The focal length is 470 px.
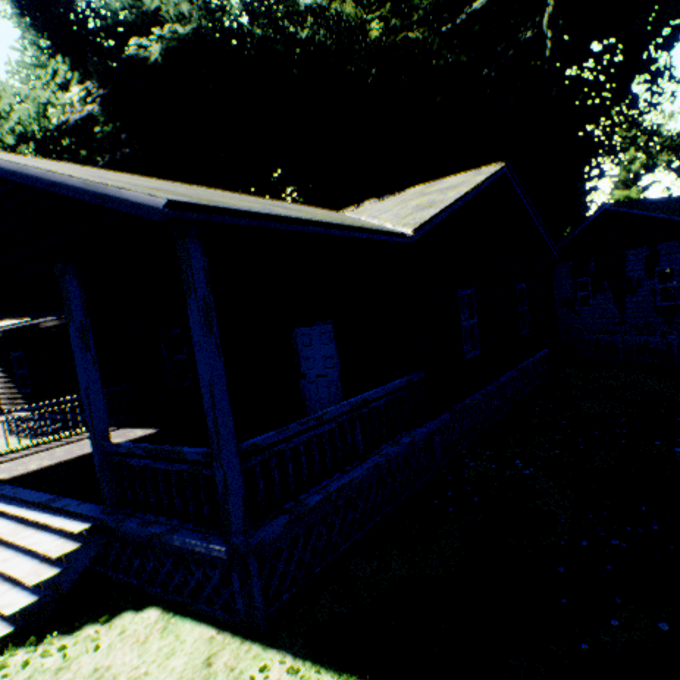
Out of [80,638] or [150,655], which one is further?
[80,638]

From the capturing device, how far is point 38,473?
960cm

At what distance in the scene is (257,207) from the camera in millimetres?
5773

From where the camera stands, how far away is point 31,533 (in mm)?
6949

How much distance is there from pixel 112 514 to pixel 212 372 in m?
3.10

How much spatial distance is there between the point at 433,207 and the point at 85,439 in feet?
34.4

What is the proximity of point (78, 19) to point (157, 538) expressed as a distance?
81.3 ft

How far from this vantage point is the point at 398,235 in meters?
7.29

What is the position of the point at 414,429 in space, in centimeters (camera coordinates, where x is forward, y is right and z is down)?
(850, 139, 167)

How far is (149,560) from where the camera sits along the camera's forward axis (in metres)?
7.23

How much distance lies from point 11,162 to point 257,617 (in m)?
5.67

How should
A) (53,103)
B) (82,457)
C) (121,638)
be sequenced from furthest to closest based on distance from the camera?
(53,103)
(82,457)
(121,638)

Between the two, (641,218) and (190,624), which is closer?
(190,624)

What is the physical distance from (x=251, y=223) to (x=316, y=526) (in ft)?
12.8

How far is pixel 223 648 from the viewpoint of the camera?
492cm

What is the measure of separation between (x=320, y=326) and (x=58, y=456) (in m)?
6.81

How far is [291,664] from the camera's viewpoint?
14.6ft

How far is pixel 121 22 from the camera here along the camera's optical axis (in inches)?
809

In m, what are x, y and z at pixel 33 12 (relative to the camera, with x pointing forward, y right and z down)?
(20.74, -12.71, -13.54)

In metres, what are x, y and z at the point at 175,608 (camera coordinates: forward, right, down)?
(5.80, -2.05, 3.38)

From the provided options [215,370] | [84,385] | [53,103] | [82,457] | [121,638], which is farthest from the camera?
[53,103]

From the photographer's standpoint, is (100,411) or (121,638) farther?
(100,411)

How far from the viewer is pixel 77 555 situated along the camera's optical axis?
6333mm
